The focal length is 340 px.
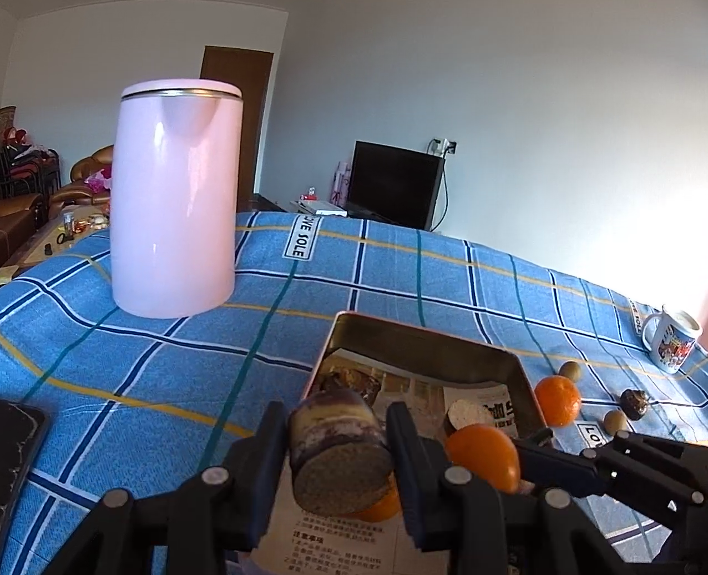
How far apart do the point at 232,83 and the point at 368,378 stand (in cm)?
439.1

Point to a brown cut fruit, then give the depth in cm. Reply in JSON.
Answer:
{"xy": [338, 460], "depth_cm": 8.6}

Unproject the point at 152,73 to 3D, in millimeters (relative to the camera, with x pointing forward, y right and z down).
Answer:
(2787, -2207, -2529)

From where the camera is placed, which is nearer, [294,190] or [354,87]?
[354,87]

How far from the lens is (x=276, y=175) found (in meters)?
3.74

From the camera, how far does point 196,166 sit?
0.25 meters

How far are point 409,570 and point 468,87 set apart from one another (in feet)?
6.37

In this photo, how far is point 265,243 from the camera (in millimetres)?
422

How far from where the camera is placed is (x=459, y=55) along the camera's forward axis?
150.5 cm

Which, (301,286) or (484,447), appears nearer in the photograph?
(484,447)

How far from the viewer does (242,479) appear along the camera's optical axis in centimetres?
7.0

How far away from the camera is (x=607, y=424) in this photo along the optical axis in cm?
23.6

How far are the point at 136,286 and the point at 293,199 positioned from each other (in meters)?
3.27

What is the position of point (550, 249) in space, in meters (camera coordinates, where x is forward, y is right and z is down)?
(1.285, 0.844, -0.184)

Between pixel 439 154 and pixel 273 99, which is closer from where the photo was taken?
pixel 439 154

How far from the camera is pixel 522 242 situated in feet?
4.58

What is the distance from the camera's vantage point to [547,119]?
46.91 inches

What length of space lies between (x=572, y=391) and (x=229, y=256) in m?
0.35
